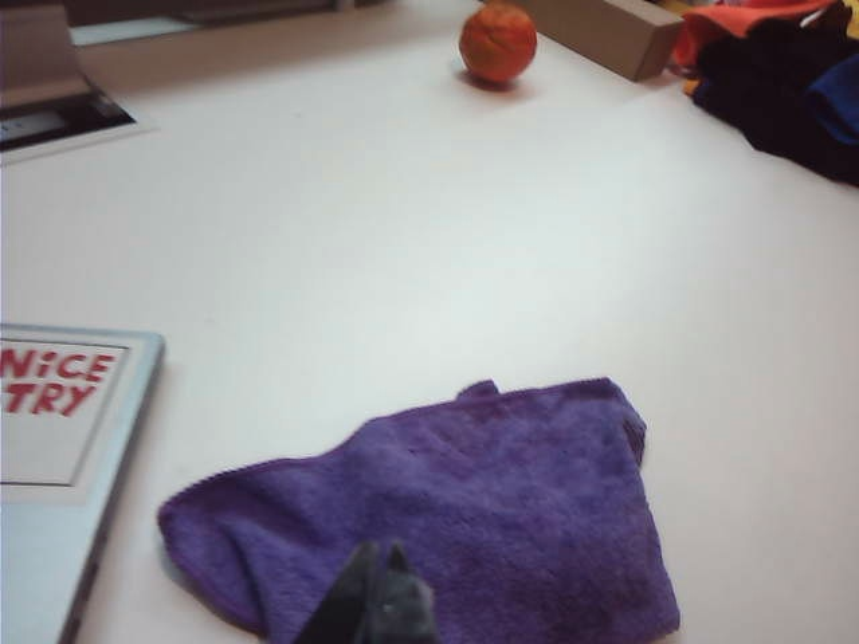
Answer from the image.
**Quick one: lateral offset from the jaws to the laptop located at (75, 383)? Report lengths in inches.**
6.3 inches left

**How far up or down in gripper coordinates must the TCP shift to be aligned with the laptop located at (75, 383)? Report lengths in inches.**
3.2 inches down

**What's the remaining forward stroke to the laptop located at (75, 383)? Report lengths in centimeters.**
around 16.6 centimeters

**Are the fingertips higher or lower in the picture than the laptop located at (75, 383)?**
lower

